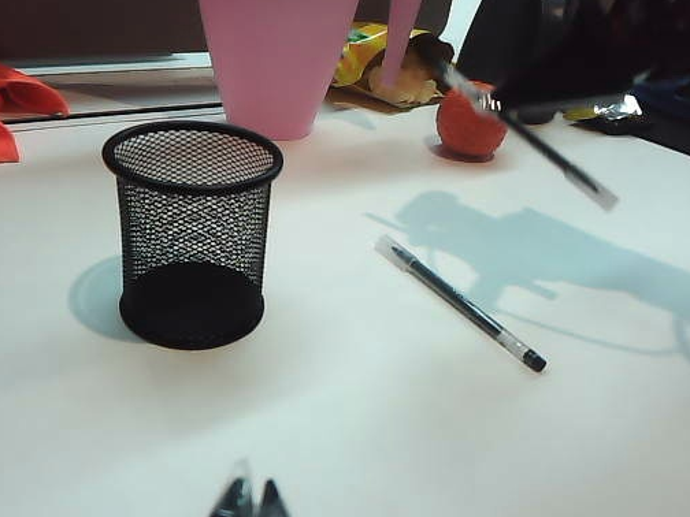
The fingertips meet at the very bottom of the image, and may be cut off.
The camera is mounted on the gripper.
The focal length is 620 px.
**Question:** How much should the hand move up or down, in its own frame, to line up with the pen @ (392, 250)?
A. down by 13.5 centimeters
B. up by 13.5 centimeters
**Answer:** A. down by 13.5 centimeters

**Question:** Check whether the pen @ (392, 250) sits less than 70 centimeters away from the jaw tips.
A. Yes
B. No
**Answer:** A. Yes

